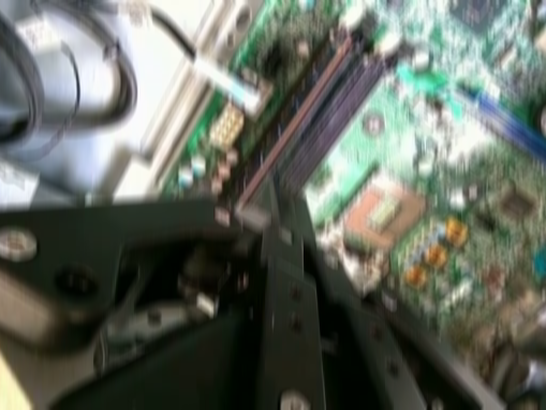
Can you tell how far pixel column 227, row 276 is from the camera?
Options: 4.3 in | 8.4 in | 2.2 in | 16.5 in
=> 4.3 in
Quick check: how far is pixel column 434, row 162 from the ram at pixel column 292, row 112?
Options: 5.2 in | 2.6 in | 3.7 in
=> 3.7 in
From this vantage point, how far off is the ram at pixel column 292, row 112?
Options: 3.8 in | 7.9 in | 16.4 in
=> 7.9 in
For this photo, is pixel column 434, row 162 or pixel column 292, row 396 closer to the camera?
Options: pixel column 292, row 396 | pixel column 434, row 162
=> pixel column 292, row 396
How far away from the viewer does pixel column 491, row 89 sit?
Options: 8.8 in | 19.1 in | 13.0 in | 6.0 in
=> 8.8 in
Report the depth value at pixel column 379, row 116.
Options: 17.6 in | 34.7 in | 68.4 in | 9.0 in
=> 9.0 in
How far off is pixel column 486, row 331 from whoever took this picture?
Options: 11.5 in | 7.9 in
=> 11.5 in
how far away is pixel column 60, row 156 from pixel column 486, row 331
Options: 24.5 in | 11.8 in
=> 11.8 in
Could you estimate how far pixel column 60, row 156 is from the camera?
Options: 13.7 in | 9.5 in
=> 9.5 in
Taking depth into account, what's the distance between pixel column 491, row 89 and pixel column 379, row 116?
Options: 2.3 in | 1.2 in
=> 2.3 in
